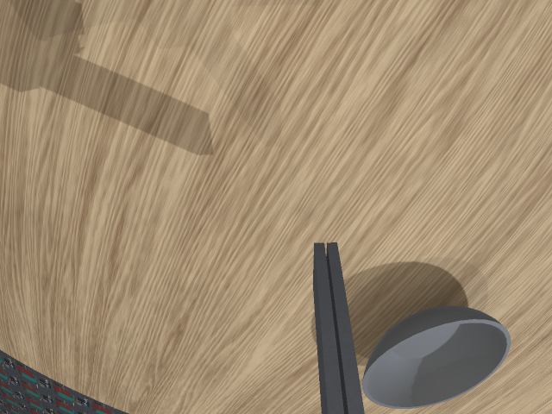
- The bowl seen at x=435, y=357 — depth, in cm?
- The depth is 22.7 cm.
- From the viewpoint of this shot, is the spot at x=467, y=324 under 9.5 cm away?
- no
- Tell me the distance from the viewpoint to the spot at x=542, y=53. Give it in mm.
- Roughly 122 mm.
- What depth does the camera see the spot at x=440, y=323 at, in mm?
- Estimated at 167 mm.
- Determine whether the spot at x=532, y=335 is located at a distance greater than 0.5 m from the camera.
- no
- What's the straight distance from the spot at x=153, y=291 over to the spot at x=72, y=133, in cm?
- They're about 10.8 cm apart.
